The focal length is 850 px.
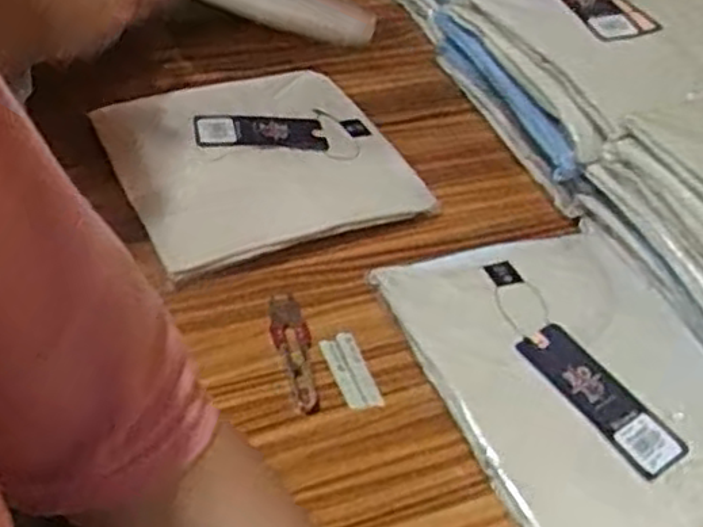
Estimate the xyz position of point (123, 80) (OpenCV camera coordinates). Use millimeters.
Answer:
(-218, -175, 782)

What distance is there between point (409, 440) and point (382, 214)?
0.688 ft

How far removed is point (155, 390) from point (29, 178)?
9.8cm

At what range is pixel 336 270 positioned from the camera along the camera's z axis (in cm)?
69.3

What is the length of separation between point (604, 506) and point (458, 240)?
0.26 m

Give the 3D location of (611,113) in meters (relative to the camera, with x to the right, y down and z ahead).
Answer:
(0.215, -0.127, 0.735)

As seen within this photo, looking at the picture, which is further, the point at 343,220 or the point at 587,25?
the point at 587,25

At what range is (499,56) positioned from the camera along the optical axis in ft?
2.68

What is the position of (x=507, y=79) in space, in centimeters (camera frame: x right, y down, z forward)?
(14.5, -17.5, 81.2)

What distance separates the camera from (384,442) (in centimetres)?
59.3

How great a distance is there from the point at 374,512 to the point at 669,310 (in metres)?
0.30

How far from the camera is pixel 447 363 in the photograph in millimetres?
630

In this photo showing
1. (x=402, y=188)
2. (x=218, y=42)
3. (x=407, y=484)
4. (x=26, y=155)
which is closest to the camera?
(x=26, y=155)

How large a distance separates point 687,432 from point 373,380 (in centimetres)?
21.5

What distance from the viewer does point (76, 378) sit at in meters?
0.30

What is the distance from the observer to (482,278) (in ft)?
2.24

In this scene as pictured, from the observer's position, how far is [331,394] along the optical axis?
60.8 centimetres

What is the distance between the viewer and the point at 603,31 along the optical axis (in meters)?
0.79

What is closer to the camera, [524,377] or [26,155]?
[26,155]

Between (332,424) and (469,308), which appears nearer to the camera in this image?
(332,424)

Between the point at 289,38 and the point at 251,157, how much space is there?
0.22 meters

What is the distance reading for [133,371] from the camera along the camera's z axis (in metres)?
0.31

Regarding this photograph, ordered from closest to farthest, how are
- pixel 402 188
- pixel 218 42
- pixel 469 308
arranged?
pixel 469 308, pixel 402 188, pixel 218 42
